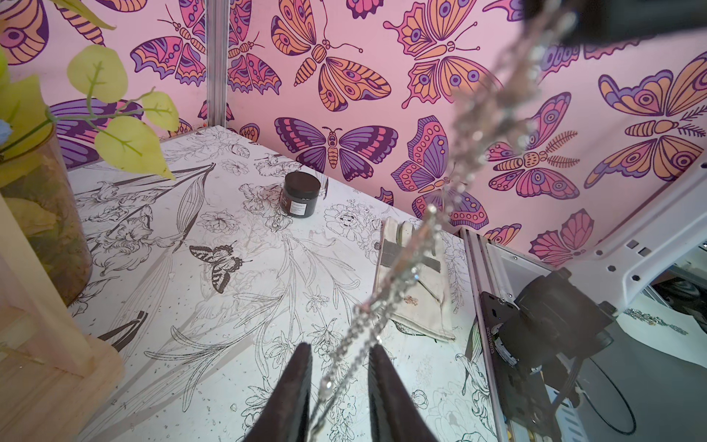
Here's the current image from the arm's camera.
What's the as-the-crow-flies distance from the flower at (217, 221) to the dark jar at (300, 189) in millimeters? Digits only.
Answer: 150
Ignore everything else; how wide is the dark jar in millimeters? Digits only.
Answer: 65
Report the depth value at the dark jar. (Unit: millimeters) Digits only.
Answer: 462
